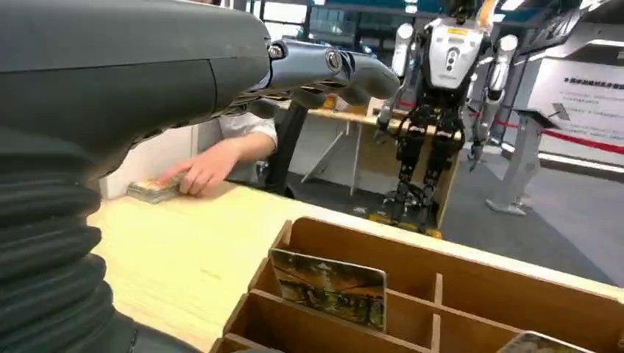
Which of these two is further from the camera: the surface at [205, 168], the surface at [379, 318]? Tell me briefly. The surface at [205, 168] is more distant.
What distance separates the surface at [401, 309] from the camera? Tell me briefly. Roughly 6.2 inches from the viewpoint.
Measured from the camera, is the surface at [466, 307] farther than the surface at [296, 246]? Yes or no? no
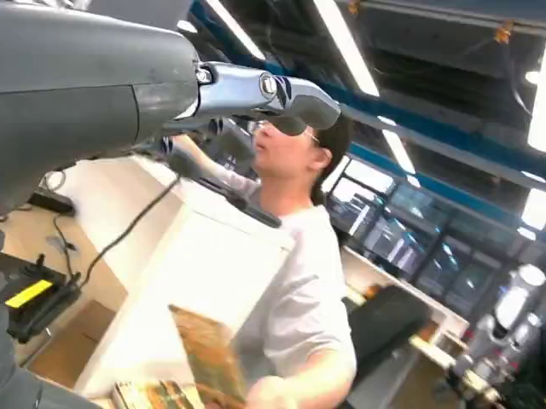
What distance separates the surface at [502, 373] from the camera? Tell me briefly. Roughly 57.9 inches from the viewpoint.
